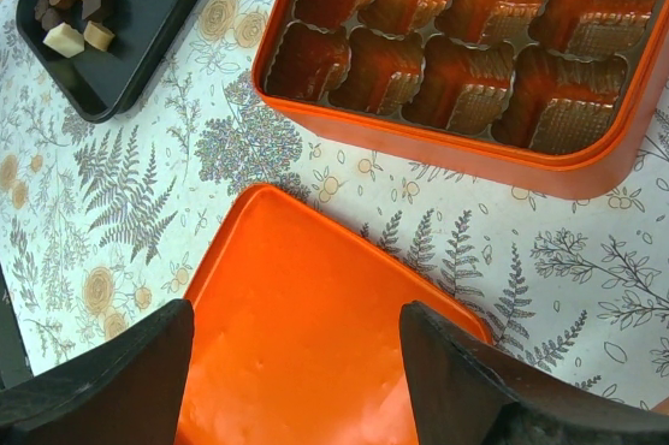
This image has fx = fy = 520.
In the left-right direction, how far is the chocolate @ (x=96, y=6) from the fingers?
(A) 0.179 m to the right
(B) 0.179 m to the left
B

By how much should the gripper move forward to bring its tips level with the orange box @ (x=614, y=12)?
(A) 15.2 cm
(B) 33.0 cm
A

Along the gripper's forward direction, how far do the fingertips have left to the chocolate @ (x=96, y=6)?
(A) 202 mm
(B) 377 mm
B

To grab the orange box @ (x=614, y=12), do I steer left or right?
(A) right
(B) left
A

